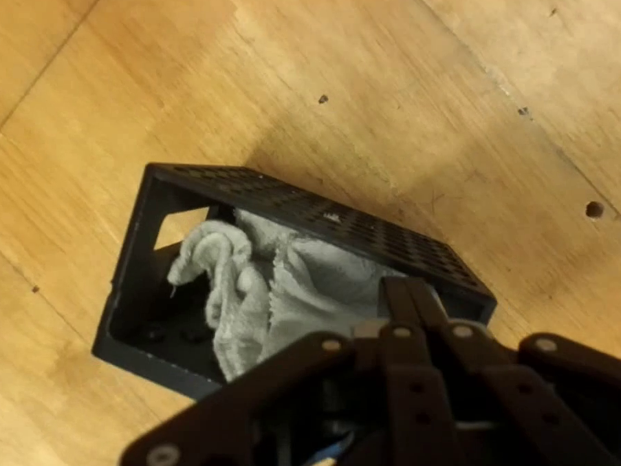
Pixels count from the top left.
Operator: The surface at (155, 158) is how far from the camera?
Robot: 12.6 inches
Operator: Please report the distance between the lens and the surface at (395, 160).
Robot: 11.7 inches
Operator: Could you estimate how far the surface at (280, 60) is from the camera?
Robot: 11.8 inches
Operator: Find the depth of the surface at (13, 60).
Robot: 12.8 inches
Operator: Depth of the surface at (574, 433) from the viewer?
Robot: 3.3 inches
